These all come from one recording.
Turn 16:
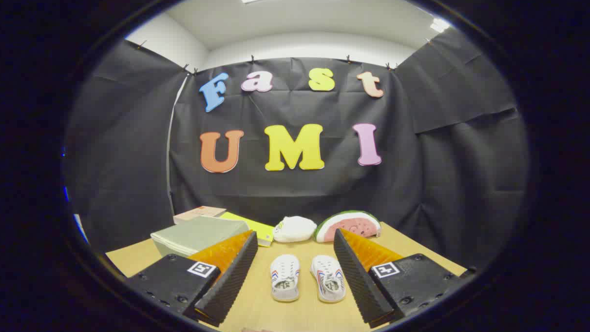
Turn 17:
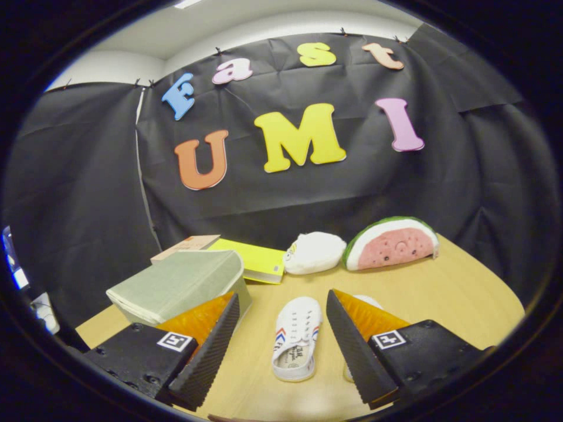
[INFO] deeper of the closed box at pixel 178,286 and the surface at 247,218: surface at 247,218
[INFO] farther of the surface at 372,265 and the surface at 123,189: surface at 123,189
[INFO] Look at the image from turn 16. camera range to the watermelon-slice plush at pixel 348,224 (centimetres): 59.0
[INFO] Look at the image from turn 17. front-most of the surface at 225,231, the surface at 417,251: surface at 417,251
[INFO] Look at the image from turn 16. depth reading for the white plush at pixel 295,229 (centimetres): 60.1
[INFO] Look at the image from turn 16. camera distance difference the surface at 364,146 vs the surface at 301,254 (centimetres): 43.0
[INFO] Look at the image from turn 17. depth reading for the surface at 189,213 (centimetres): 88.7
